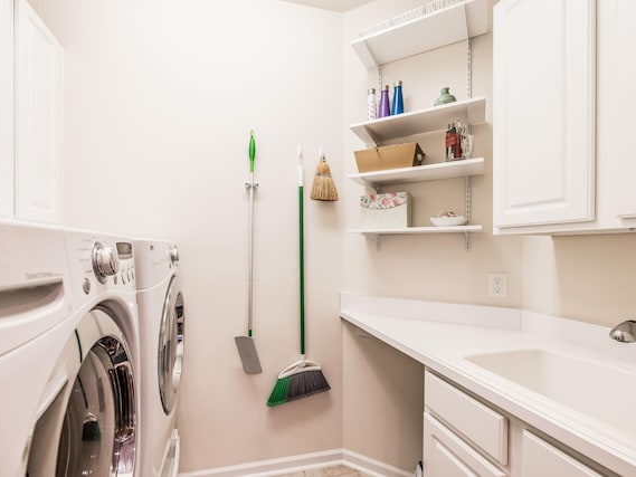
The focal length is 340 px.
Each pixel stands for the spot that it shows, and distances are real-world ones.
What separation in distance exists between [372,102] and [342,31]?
605 mm

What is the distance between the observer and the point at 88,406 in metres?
0.66

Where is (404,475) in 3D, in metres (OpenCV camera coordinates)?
(0.47, 1.28, 1.80)

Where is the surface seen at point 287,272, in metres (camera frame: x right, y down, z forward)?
(-0.17, 0.19, 1.95)

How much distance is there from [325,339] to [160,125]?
1.49 meters

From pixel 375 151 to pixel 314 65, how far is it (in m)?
0.74

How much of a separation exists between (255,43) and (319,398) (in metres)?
2.08

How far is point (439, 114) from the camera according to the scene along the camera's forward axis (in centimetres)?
158

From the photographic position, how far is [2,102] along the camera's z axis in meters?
1.32

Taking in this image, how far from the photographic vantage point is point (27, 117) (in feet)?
4.80

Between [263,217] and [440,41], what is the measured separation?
1312 millimetres

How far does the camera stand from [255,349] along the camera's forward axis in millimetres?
1869

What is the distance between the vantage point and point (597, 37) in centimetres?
93

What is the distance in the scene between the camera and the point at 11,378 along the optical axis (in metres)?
0.37

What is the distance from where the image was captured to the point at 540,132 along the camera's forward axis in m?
1.09

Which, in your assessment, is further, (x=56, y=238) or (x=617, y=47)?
(x=617, y=47)

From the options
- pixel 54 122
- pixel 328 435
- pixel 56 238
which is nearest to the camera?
pixel 56 238

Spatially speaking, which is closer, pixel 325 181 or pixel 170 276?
pixel 170 276

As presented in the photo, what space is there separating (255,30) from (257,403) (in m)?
2.11

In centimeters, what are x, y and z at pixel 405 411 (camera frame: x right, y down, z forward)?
(49, 96, 184)

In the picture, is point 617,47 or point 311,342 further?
point 311,342

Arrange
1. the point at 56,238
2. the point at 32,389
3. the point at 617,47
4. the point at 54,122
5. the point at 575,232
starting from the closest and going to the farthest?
the point at 32,389 < the point at 56,238 < the point at 617,47 < the point at 575,232 < the point at 54,122

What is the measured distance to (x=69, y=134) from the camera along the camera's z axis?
1.74 meters
